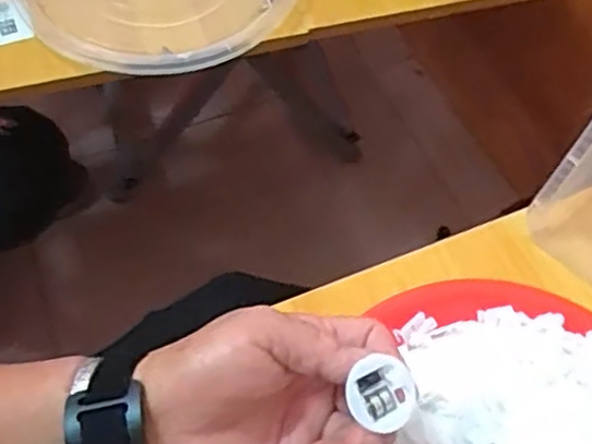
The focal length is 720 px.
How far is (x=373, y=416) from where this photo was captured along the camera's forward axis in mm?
337

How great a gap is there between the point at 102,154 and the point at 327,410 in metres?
0.77

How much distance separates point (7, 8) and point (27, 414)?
0.35 metres

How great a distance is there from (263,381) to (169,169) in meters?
0.71

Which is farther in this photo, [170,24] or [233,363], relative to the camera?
[170,24]

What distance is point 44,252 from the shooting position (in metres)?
1.03

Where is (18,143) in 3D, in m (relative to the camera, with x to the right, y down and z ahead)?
(-0.242, -0.068, 0.610)

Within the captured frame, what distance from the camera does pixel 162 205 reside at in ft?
3.35

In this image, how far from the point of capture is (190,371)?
327 millimetres

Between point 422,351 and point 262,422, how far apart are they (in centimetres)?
12.3

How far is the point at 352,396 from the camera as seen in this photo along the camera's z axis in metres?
0.34

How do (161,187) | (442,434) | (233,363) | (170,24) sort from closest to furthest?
(233,363) → (442,434) → (170,24) → (161,187)

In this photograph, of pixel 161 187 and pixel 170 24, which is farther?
pixel 161 187

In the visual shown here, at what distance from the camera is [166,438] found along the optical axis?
0.33m

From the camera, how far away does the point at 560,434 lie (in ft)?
1.31

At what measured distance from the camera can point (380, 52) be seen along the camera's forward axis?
108.9 cm

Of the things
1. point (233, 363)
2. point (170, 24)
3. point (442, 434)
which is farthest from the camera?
point (170, 24)

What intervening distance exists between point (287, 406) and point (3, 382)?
0.14 meters

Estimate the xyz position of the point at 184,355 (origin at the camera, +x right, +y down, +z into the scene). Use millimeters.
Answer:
(-52, 60, 333)

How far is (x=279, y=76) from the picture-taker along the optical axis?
106.5 centimetres

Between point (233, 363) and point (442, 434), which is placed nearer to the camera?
point (233, 363)

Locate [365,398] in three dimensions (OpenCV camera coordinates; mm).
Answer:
(31, 79, 337)

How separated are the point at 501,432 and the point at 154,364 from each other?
186 mm
